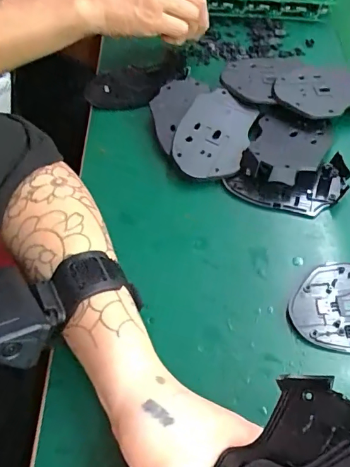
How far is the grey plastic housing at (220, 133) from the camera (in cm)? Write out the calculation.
Endpoints: (226, 90), (191, 177)
Real size ~ 9.4 cm
Size in pixels = sqrt((226 - 191)**2 + (177 - 90)**2) = 94 px
Focal length ~ 430 px
Depth = focal length * real size / size in pixels = 430 * 9.4 / 94 = 43.0 cm
